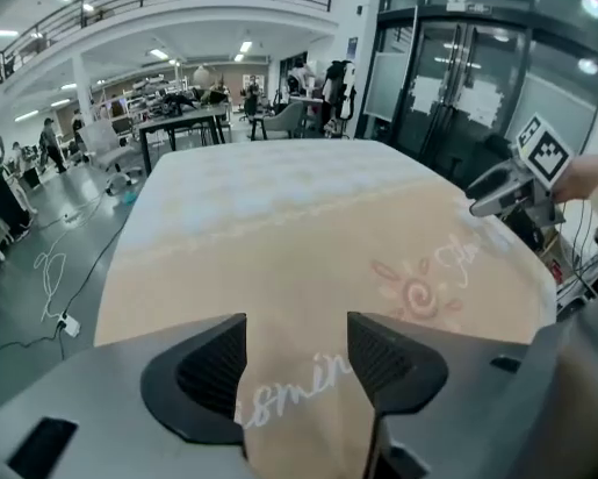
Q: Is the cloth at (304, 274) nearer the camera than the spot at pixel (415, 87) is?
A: yes
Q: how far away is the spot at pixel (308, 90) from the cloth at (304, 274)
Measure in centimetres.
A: 420.5 centimetres
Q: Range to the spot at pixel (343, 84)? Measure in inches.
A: 94.4 inches
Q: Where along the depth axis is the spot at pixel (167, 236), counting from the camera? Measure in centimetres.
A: 17.4 centimetres
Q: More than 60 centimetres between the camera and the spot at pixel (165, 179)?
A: no
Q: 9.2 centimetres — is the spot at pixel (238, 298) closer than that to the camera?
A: no
